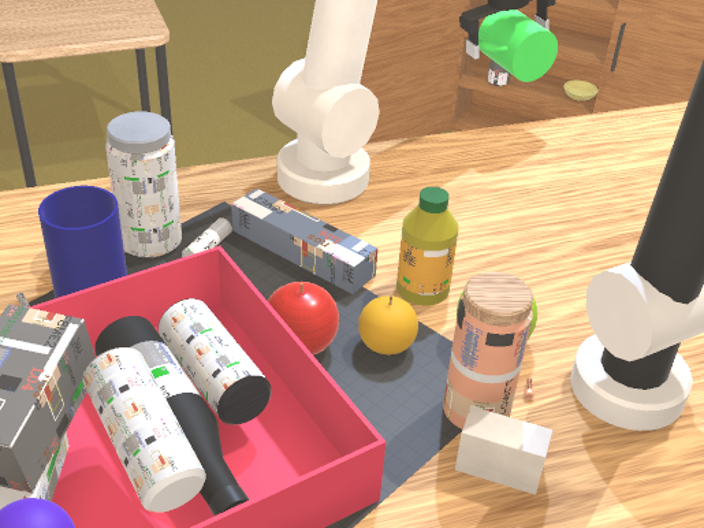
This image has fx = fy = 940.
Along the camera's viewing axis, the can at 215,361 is 818 mm out.
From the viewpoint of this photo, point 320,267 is 1025 mm away.
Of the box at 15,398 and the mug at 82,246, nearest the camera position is the box.
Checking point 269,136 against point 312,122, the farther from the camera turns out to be point 269,136.
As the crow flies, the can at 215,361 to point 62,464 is 158 mm.
